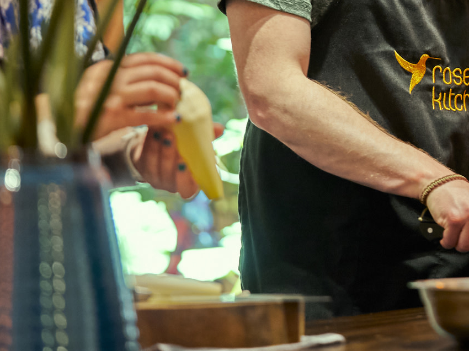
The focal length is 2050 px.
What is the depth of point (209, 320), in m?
2.102
